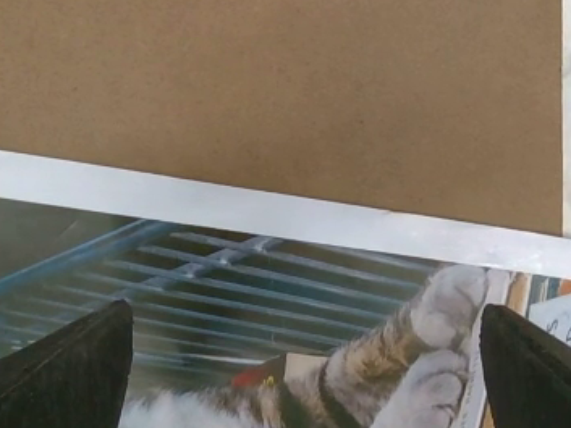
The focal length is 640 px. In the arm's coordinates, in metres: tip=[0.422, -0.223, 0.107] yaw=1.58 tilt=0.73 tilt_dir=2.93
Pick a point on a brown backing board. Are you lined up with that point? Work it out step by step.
Brown backing board: at (337, 36)
Going straight down, the gripper lands at: (270, 252)
Gap right in the picture ≈ 0.024 m
Gap up in the picture ≈ 0.077 m
Picture right, in the arm's axes = (cos(yaw), sin(yaw)) = (cos(1.58), sin(1.58)) = (-0.009, 1.000)
Picture up, in the arm's axes = (-sin(yaw), cos(yaw)) = (-1.000, -0.009)
Move = gap right × picture right + gap up × picture up = 0.024 × (-0.009, 1.000) + 0.077 × (-1.000, -0.009) = (-0.077, 0.023) m
Target = tip + move = (0.422, -0.223) + (-0.077, 0.023) = (0.345, -0.200) m
Length of the move = √((-0.077)² + 0.023²) = 0.080 m
Lined up (within 0.02 m)? 0.080 ≥ 0.02, so no
